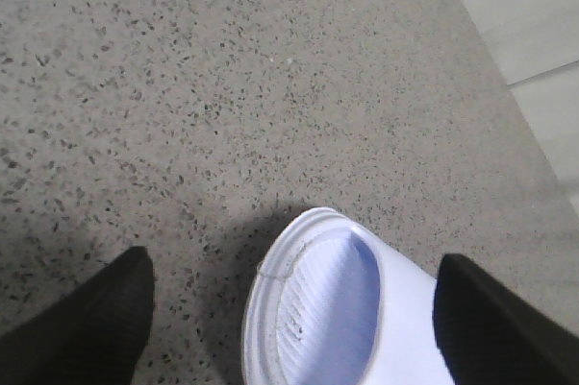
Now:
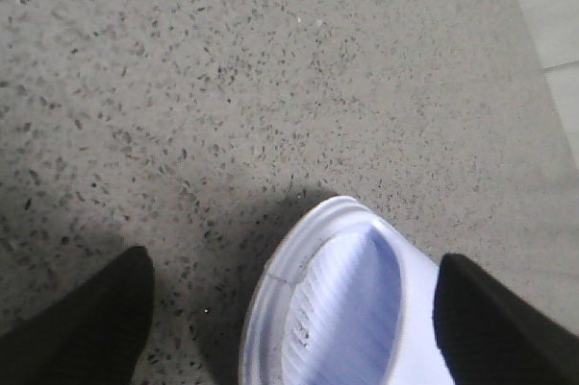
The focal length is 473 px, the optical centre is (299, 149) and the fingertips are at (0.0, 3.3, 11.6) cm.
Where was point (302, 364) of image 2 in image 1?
[298, 356]
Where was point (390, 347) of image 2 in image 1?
[373, 336]
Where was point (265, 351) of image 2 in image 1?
[263, 338]
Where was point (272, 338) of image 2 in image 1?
[267, 326]
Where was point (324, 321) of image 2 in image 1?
[315, 319]
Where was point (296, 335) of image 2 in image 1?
[290, 329]
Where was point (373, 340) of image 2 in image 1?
[360, 334]
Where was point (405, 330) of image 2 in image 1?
[385, 319]
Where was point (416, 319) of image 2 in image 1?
[396, 310]
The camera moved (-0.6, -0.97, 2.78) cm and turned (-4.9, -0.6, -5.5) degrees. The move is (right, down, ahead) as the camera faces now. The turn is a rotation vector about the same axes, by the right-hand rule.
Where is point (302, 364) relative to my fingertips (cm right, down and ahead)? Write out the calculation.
Same point in image 1: (298, 356)
Lens distortion: small
Corrected for the turn = (298, 356) rotated by (4.9, 0.6, 5.5) degrees = (286, 309)
Disparity in y = 309 − 364 = -55 px
Pixels from centre = 309 − 149 = 160 px
Depth = (focal length × move down − pixels from centre × move ahead) ÷ disparity = (473 × (-0.97) − 160 × 2.78) ÷ (-55) = (-458.81 − 444.8) ÷ (-55) = -903.61 ÷ (-55) = 16.4 cm
Right of the camera = (x − centre x) × depth ÷ focal length = (302 − 299) × 16.4 ÷ 473 = 0.1 cm
Down from the camera = (y − centre y) × depth ÷ focal length = (364 − 149) × 16.4 ÷ 473 = 7.5 cm
Offset = (right, down, depth) − fingertips = (0.1, 7.5, 16.4) − (0.0, 3.3, 11.6) = (0.1, 4.2, 4.8) cm
Would closing now pinch that exact spot? no
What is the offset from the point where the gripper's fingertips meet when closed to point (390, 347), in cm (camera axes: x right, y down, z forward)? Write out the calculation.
Same point in image 1: (373, 336)
Lens distortion: small
Corrected for the turn = (373, 336) rotated by (4.9, 0.6, 5.5) degrees = (360, 297)
Disparity in y = 297 − 347 = -50 px
Pixels from centre = 297 − 149 = 148 px
Depth = (focal length × move down − pixels from centre × move ahead) ÷ disparity = (473 × (-0.97) − 148 × 2.78) ÷ (-50) = (-458.81 − 411.44) ÷ (-50) = -870.25 ÷ (-50) = 17.4 cm
Right of the camera = (x − centre x) × depth ÷ focal length = (390 − 299) × 17.4 ÷ 473 = 3.3 cm
Down from the camera = (y − centre y) × depth ÷ focal length = (347 − 149) × 17.4 ÷ 473 = 7.3 cm
Offset = (right, down, depth) − fingertips = (3.3, 7.3, 17.4) − (0.0, 3.3, 11.6) = (3.3, 4.0, 5.8) cm
Would closing now pinch that exact spot? no
